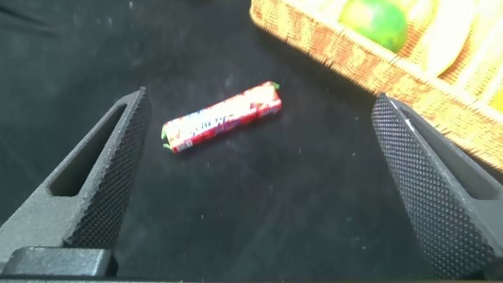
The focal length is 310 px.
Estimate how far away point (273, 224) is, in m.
0.298
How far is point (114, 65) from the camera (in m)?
0.385
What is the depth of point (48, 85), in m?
0.380
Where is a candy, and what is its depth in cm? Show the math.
Pixel: (222, 117)
Edge pixels: (164, 140), (278, 94)
Size in pixels = √((278 − 164)² + (140 − 94)²) = 123 px
Physical size ≈ 13.1 cm
Distance = focal length × physical size / size in pixels = 310 × 13.1 / 123 = 33.0 cm
